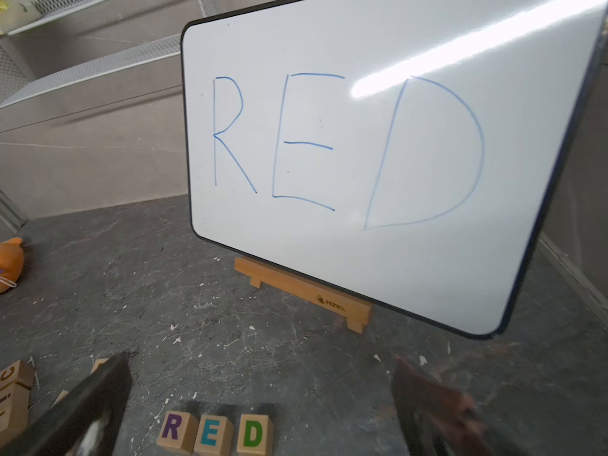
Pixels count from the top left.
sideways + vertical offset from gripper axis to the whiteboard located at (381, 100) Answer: Right by 10.4 cm, up by 6.4 cm
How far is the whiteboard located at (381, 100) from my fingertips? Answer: Approx. 23.9 cm
